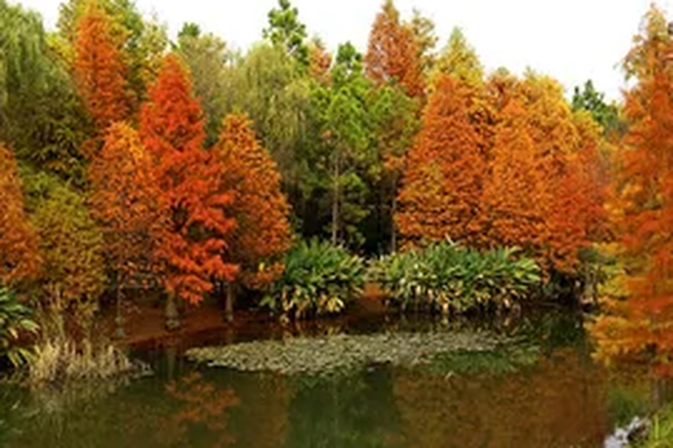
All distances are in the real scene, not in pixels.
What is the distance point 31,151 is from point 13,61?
315cm

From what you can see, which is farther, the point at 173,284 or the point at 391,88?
the point at 391,88

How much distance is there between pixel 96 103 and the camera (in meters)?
35.8

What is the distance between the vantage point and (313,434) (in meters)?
20.4

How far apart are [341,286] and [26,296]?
13753mm

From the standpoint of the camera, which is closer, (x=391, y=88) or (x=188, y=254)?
(x=188, y=254)

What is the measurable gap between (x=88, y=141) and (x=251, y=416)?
14.3m

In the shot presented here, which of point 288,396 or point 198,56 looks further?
point 198,56

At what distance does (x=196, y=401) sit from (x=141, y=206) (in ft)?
28.7

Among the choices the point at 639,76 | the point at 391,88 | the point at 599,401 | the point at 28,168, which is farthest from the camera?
the point at 391,88

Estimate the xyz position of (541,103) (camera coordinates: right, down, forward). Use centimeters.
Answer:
(1167, -686, 5618)

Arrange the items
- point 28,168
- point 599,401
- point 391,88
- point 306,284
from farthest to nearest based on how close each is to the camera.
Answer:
point 391,88 > point 306,284 > point 28,168 > point 599,401

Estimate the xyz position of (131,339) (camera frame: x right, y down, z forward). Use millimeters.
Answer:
(-6640, 3718, 30444)

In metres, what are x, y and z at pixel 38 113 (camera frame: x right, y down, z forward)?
(-9.85, -3.63, 31.12)

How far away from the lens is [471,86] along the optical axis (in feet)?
169

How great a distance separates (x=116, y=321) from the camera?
31.9 m

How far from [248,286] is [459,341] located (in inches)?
332

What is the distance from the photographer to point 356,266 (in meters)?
37.6

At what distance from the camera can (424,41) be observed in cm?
6080

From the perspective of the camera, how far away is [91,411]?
21505mm

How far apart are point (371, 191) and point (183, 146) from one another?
17.8 metres

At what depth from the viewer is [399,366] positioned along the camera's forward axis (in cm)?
2788

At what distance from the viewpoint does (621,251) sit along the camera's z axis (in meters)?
16.1
